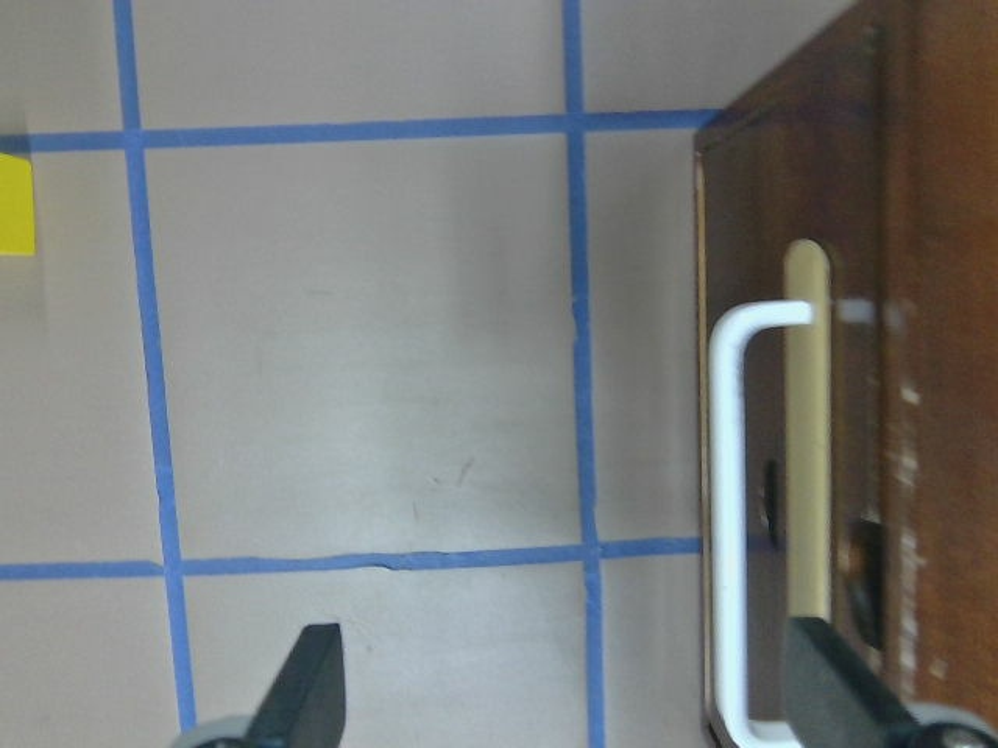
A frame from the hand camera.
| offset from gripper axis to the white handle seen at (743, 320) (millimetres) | 68 right / 67 up |
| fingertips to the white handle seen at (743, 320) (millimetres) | 135 |
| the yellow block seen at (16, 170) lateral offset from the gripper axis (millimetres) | 274 left |
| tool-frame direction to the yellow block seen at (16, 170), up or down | up |
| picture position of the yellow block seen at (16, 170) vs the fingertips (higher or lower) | higher |
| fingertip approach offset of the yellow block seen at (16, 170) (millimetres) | 239 |
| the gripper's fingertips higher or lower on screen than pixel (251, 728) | higher |
